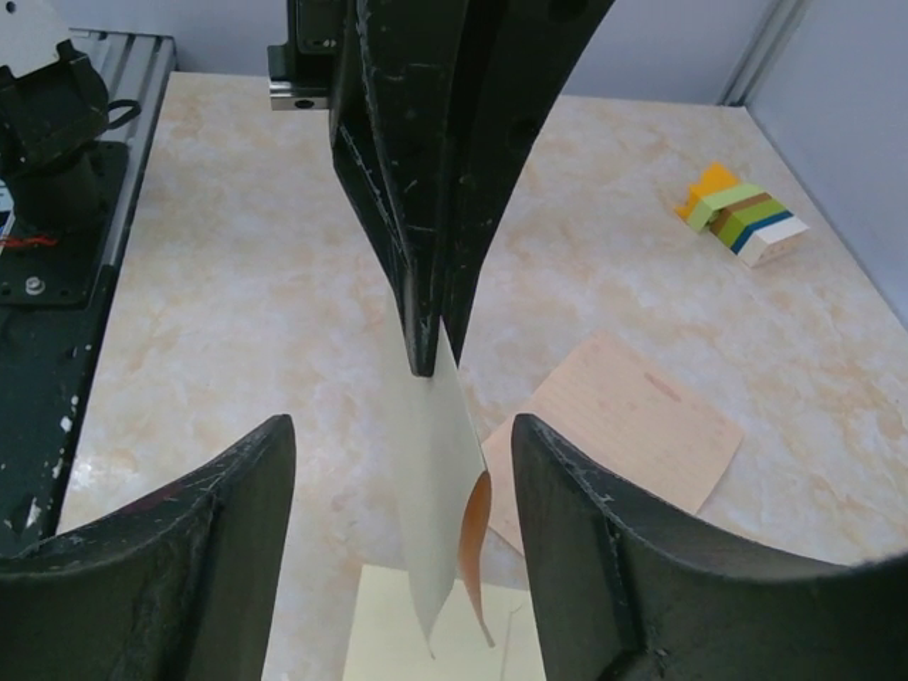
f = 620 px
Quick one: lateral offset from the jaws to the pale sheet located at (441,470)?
1.0 centimeters right.
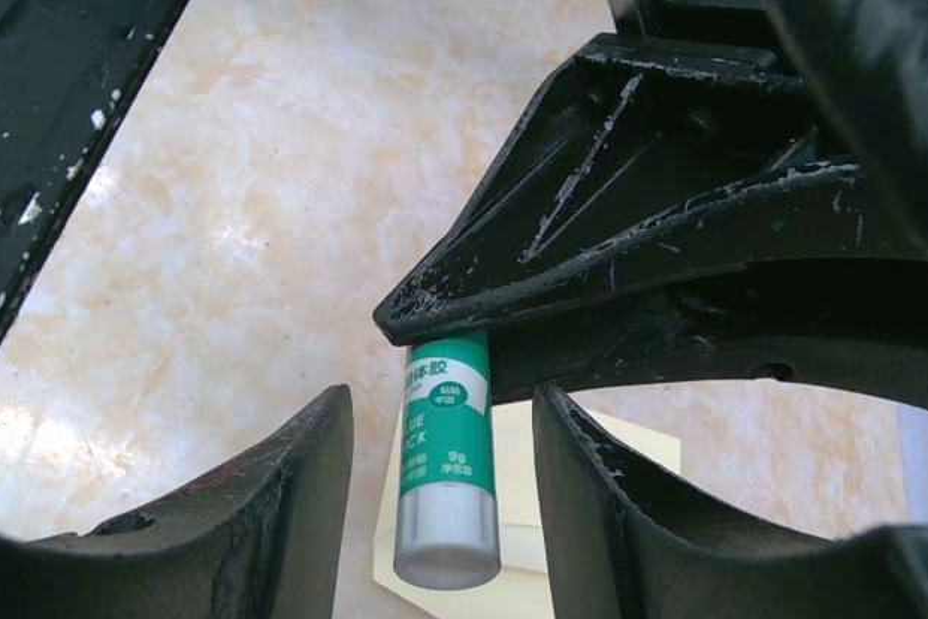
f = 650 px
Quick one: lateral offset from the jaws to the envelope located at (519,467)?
4.0 centimeters right.
